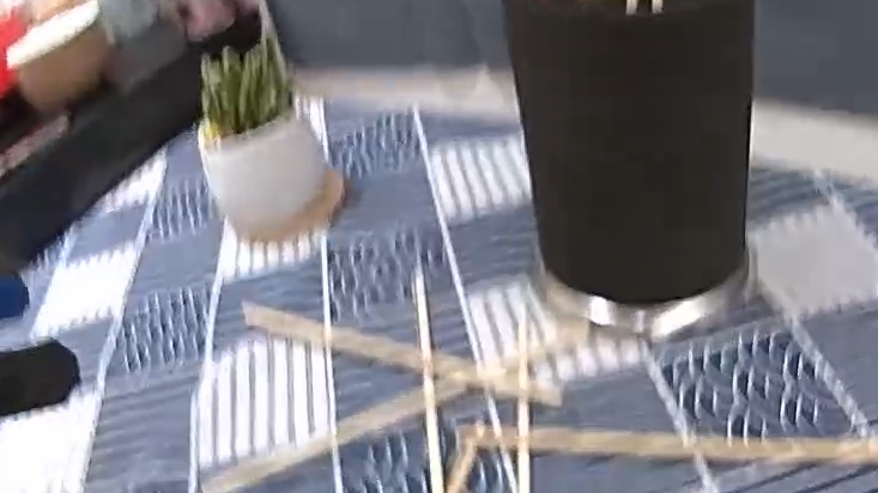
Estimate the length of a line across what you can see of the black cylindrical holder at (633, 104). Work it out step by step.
Actual size ≈ 9.6 cm
Edges: (523, 127), (749, 132)
Size in the image = √((749 − 523)² + (132 − 127)²) = 226 px
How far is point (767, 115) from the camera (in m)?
0.485
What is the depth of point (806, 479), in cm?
27.9
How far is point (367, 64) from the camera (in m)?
0.627
